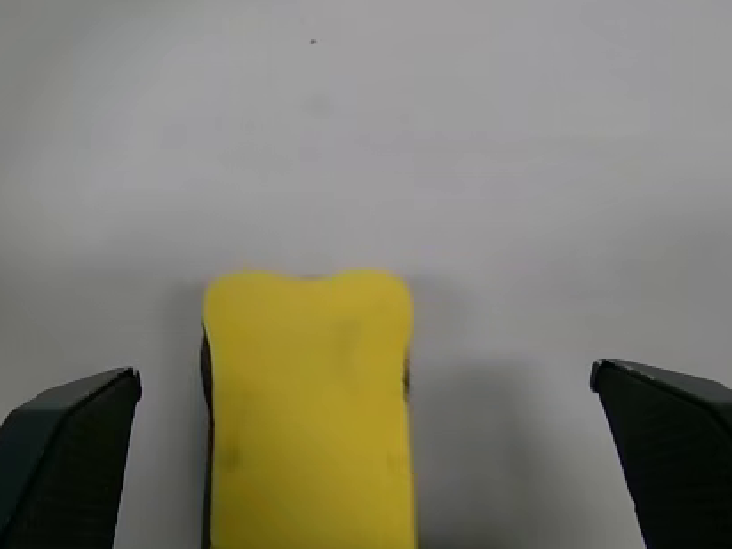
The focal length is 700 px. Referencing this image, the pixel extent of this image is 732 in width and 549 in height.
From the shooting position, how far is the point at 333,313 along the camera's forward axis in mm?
113

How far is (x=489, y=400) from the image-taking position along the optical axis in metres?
0.122

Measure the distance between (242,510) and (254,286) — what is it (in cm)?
3.7

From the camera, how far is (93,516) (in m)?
0.078

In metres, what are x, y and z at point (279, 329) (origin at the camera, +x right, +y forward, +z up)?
(-0.014, 0.110, -0.009)

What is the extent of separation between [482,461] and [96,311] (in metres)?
0.073

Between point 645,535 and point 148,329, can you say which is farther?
point 148,329

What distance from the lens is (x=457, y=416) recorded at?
4.74 inches

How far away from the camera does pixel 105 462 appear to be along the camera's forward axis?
0.269 ft

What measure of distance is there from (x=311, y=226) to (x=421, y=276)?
0.079 ft

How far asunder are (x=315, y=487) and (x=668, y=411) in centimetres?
4.7

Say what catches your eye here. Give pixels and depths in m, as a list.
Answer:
- yellow eraser (311, 489): 0.097 m

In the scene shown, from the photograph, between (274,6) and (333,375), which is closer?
(333,375)

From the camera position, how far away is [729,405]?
0.080 metres

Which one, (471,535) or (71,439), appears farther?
(471,535)

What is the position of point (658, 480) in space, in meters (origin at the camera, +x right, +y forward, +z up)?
(0.036, 0.089, -0.026)

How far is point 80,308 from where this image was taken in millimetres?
125

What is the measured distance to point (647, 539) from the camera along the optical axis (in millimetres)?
91
